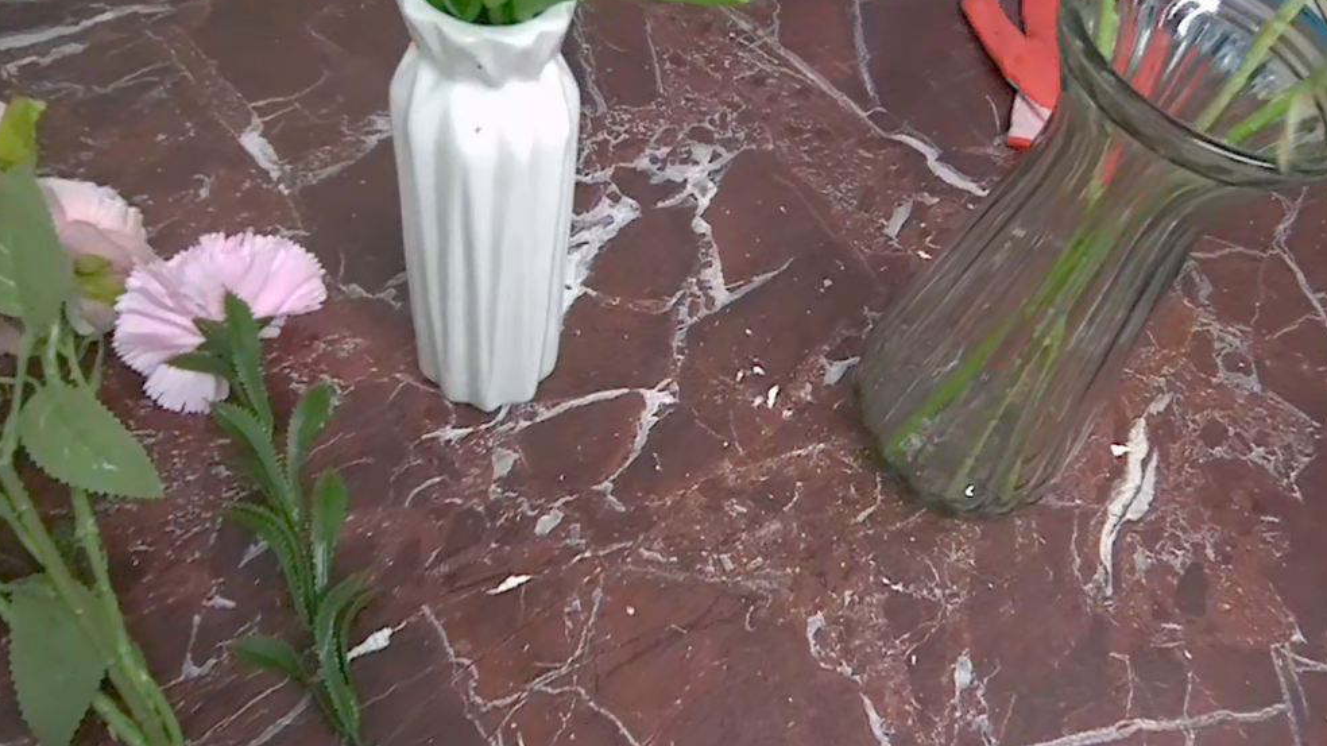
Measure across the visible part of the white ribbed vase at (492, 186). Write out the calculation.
Real size ≈ 5.8 cm
Opposite edges: (398, 186), (575, 186)
Size in the image = 575 - 398 = 177 px
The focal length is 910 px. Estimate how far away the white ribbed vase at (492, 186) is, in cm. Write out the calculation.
Distance from the camera = focal length × real size / size in the image = 910 × 5.8 / 177 = 29.8 cm
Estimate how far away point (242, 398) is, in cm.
37.1
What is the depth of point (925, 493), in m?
0.395
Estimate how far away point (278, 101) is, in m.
0.471
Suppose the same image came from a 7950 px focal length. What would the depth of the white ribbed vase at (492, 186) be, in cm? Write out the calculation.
Distance from the camera = focal length × real size / size in the image = 7950 × 5.8 / 177 = 260.5 cm
